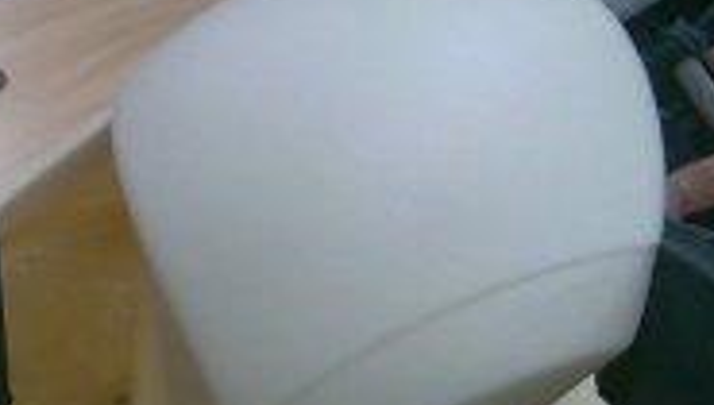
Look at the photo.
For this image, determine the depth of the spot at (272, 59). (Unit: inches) 4.5 in
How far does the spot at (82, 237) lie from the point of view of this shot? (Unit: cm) 17.8 cm
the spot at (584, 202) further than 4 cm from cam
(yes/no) Yes
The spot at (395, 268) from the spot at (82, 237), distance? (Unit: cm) 10.1 cm
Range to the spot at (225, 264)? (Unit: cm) 10.6 cm
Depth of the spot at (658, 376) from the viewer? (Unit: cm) 9.5 cm
